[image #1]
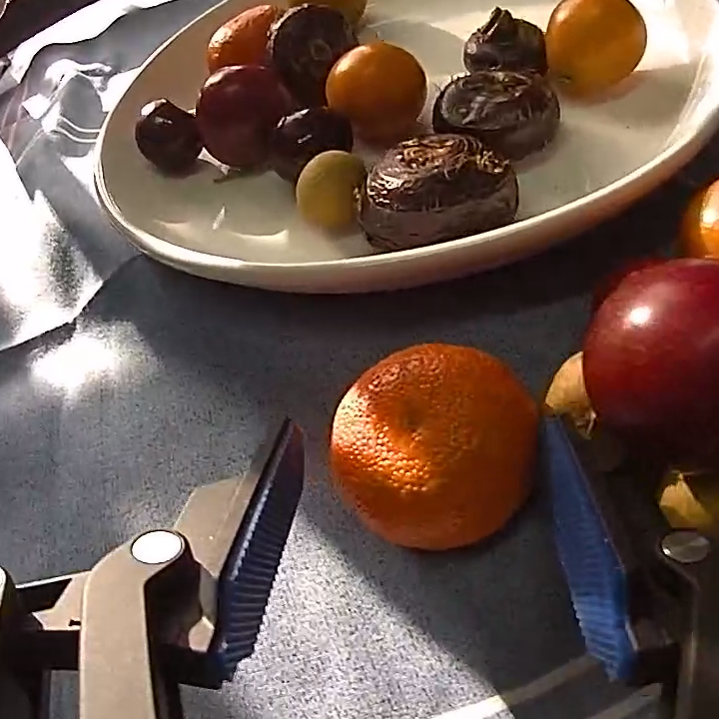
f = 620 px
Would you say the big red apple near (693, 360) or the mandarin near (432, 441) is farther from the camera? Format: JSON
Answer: {"result": "mandarin"}
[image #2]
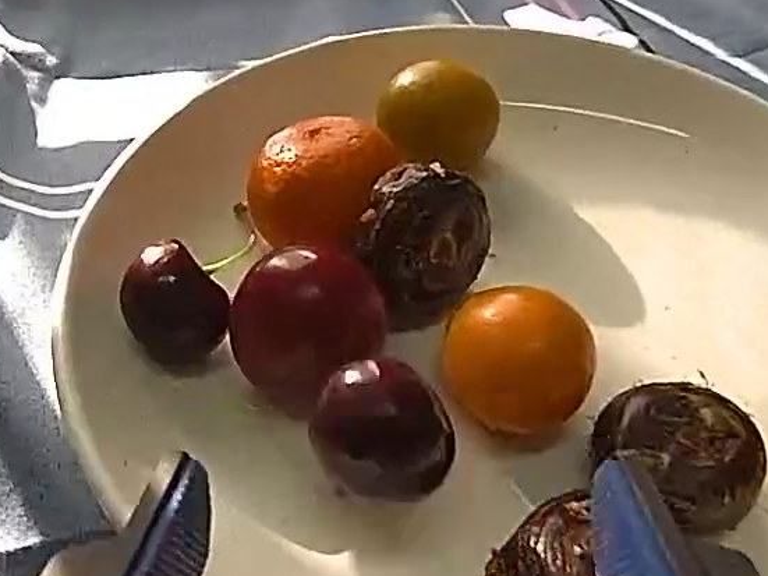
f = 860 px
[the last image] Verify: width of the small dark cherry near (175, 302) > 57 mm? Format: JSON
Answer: {"result": false}
